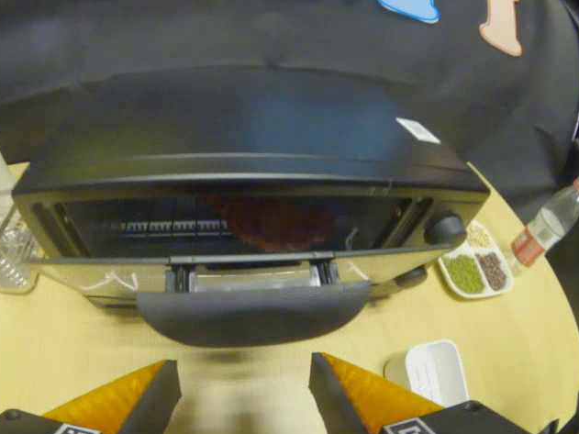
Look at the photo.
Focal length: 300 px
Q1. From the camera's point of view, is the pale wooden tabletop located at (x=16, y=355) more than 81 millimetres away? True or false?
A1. true

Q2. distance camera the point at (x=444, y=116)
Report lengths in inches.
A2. approx. 20.2 inches

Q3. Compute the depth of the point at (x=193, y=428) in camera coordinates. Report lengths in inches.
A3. approx. 6.5 inches

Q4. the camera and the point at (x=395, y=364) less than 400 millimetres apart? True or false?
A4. true

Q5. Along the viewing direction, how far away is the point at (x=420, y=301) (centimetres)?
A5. approx. 30.0 centimetres

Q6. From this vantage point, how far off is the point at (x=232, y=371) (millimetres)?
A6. approx. 213 millimetres

